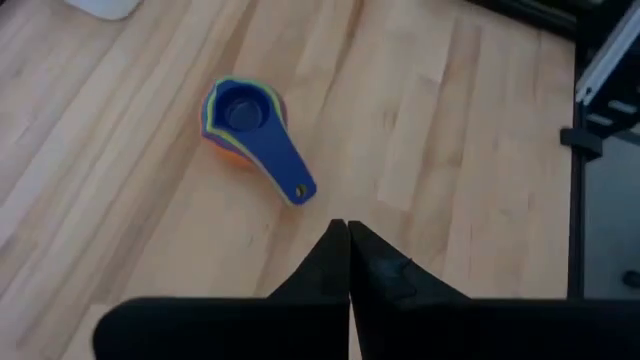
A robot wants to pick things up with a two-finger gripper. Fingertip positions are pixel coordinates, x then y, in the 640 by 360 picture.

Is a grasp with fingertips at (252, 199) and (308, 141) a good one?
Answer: Yes

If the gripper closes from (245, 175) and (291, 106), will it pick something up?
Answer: Yes

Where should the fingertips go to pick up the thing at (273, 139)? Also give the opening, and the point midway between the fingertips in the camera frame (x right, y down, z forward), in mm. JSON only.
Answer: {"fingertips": [[242, 171], [290, 106]], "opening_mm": 87, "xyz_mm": [-55, -46, 323]}

